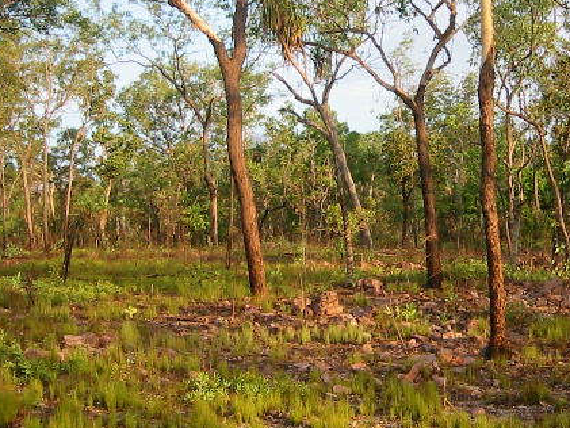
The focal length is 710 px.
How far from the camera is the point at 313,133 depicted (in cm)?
3874

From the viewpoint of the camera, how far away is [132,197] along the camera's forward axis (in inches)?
2040

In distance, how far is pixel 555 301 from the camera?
13847mm

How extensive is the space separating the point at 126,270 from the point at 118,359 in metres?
12.0

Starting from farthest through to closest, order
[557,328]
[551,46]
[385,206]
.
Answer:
[385,206]
[551,46]
[557,328]

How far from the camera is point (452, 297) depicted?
48.2ft

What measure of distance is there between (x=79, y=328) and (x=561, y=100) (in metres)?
17.1

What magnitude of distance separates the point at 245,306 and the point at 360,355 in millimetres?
4586

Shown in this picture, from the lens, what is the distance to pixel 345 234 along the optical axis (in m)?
17.7

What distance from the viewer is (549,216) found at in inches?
1214

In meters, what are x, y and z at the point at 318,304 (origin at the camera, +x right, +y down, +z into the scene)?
(0.70, 1.78, 14.34)

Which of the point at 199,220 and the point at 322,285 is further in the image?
the point at 199,220

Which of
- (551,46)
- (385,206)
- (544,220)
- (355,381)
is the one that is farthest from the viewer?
(385,206)

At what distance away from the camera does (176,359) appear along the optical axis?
10455 millimetres

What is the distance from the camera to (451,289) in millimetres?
15742

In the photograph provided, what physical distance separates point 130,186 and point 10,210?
14.8 metres

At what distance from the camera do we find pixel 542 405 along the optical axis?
27.5 ft

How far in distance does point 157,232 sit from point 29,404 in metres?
50.2

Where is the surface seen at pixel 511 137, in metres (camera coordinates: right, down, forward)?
(8.76, -2.96, 26.76)

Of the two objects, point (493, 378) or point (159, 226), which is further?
point (159, 226)

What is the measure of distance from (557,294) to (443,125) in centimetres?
2288

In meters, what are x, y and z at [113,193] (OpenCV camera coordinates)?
(-11.34, -1.48, 49.42)

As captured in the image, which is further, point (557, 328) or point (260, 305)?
point (260, 305)
